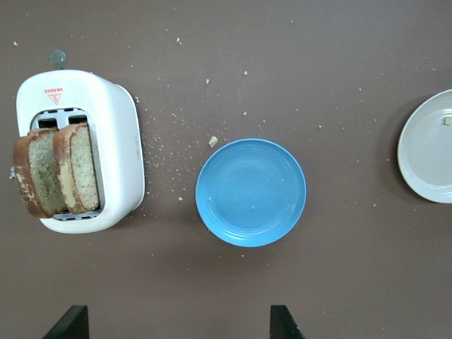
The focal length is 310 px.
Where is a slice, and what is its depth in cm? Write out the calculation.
Location: (72, 139)
Edge pixels: (69, 125), (81, 212)
Size in pixels = √((81 − 69)² + (212 − 125)²) = 88 px
Actual size ≈ 10.2 cm
Depth = focal length × actual size ÷ size in pixels = 310 × 10.2 ÷ 88 = 35.9 cm
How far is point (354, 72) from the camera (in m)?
0.532
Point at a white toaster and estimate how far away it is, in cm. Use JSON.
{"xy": [64, 97], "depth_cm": 39.7}
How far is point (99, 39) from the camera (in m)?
0.534
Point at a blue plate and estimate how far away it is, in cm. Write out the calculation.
Location: (250, 191)
Edge pixels: (196, 193), (305, 193)
Size in pixels = 305 − 196 = 109 px
Actual size ≈ 19.6 cm
Depth = focal length × actual size ÷ size in pixels = 310 × 19.6 ÷ 109 = 55.7 cm
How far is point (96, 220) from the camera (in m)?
0.428
